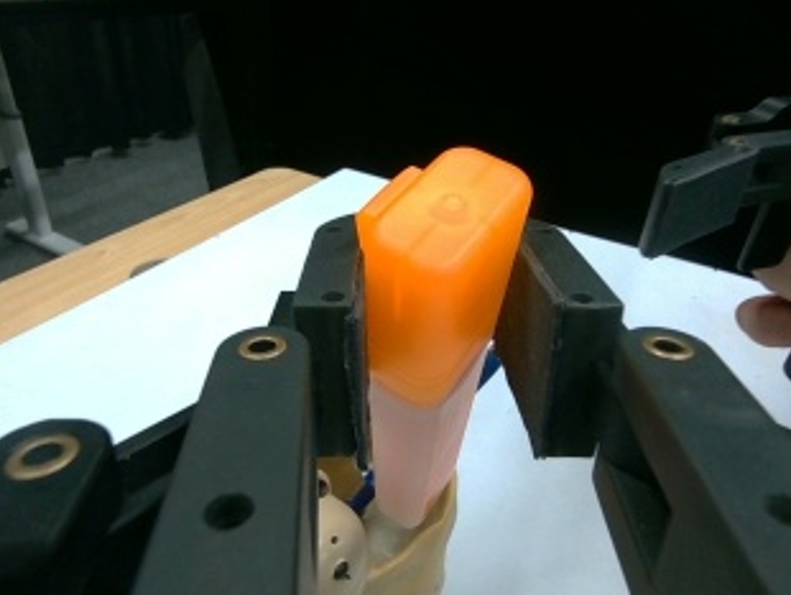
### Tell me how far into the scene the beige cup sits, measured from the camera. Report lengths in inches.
6.1 inches

